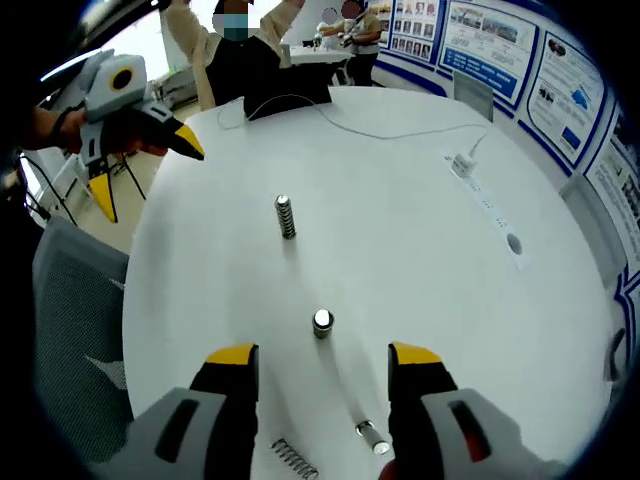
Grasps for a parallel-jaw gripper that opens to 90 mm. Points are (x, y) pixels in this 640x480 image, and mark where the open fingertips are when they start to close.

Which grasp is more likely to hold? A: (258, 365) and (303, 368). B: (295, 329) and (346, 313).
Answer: B

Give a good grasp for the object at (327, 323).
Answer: [[300, 325], [344, 328]]

